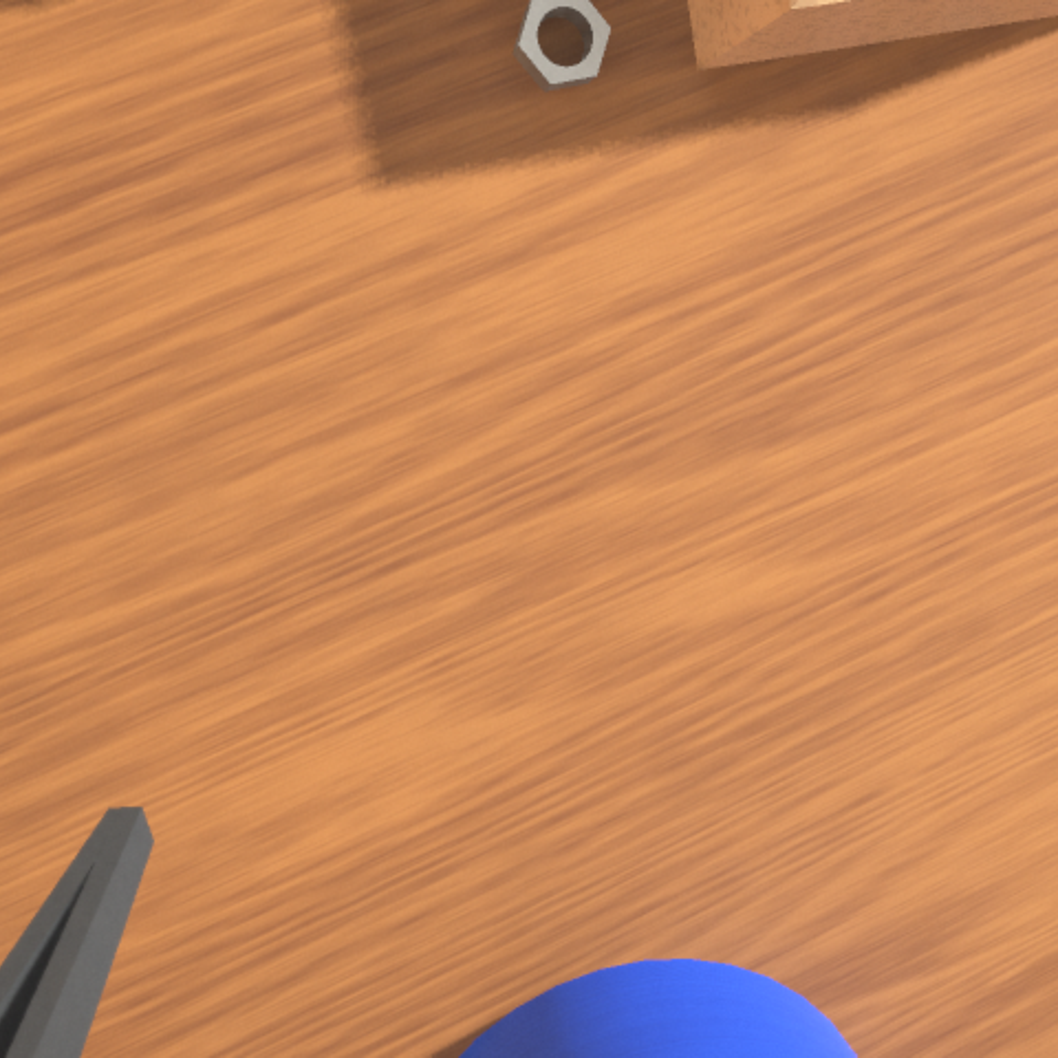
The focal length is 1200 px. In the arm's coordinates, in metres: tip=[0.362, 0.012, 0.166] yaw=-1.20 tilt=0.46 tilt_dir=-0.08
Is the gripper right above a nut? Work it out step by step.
Nut: pixel (585, 25)
Spot straight below the gripper: (464, 551)
Offset right in the picture ~ 0.022 m
Offset up in the picture ~ 0.082 m
Picture right, in the arm's axes = (cos(yaw), sin(yaw)) = (cos(-1.20), sin(-1.20)) = (0.362, -0.932)
Picture up, in the arm's axes = (-sin(yaw), cos(yaw)) = (0.932, 0.362)
Move = offset right * picture right + offset up * picture up = 0.022 * (0.362, -0.932) + 0.082 * (0.932, 0.362) = (0.084, 0.009) m
Goal = tip + move = (0.362, 0.012) + (0.084, 0.009) = (0.446, 0.021) m
Distance to move = sqrt(0.084**2 + 0.009**2) = 0.084 m
Lined up (within 0.02 m)? 0.084 >= 0.02, so no
